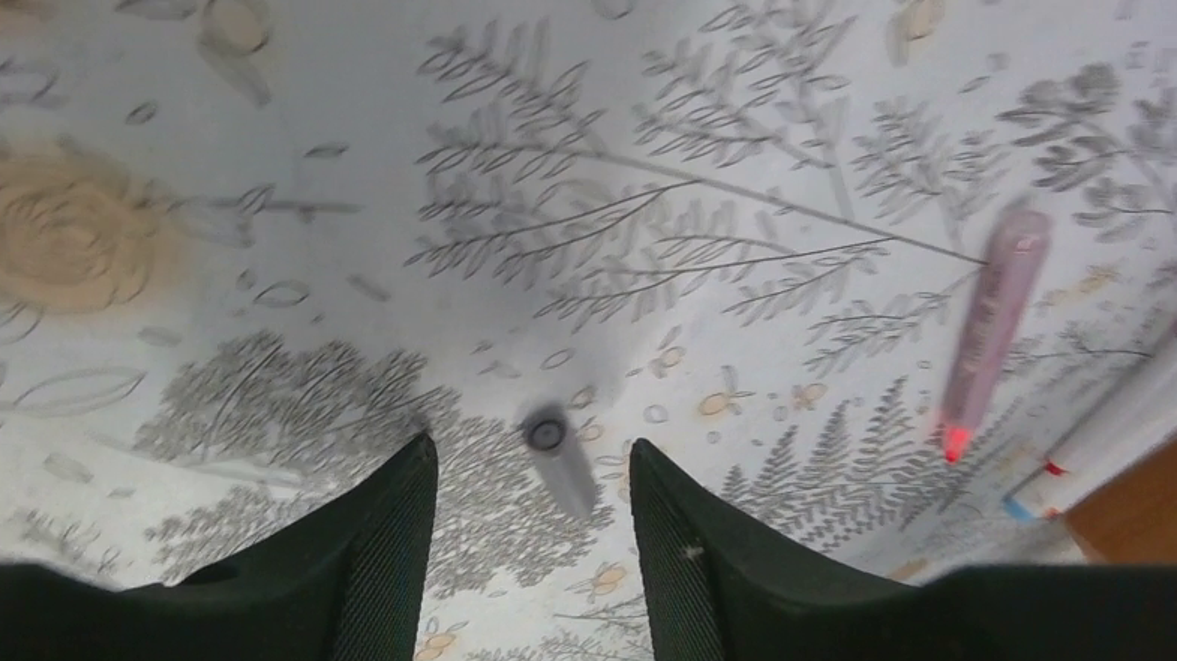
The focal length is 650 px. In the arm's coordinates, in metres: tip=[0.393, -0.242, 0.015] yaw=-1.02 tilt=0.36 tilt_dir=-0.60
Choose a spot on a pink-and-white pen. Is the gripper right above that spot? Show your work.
Pink-and-white pen: pixel (1020, 240)
Spot straight below the gripper: (523, 421)
Gap right in the image ≈ 0.127 m
Gap up in the image ≈ 0.031 m
Image right, in the arm's axes = (cos(yaw), sin(yaw)) = (cos(-1.02), sin(-1.02)) = (0.523, -0.852)
Image up, in the arm's axes = (-sin(yaw), cos(yaw)) = (0.852, 0.523)
Move = gap right × image right + gap up × image up = 0.127 × (0.523, -0.852) + 0.031 × (0.852, 0.523) = (0.093, -0.092) m
New position = tip + move = (0.393, -0.242) + (0.093, -0.092) = (0.486, -0.334) m
Length of the move = √(0.093² + (-0.092)²) = 0.131 m
Lined up (within 0.02 m)? 0.131 ≥ 0.02, so no
